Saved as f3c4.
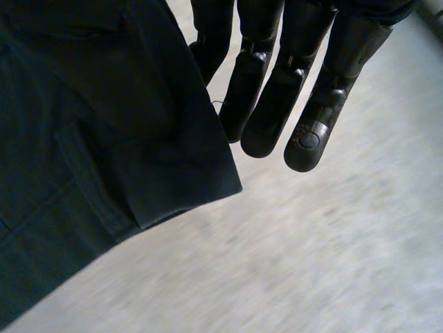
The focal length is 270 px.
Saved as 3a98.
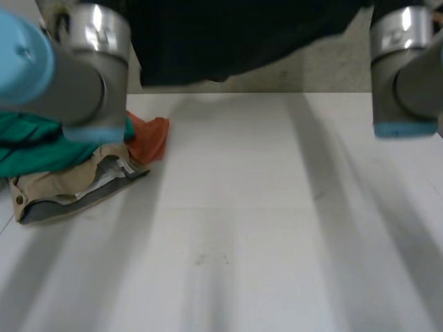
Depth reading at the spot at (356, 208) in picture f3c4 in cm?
69.2
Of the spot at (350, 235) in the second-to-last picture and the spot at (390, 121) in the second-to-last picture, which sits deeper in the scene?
spot at (390, 121) in the second-to-last picture
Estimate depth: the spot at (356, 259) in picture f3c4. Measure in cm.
64.2
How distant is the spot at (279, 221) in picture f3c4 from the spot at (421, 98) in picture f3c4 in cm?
74.9
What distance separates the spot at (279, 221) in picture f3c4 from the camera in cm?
60.7
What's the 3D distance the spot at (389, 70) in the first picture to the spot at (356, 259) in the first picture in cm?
66.9
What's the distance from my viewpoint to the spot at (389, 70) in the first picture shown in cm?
92.7
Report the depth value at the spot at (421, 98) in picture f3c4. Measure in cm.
93.9
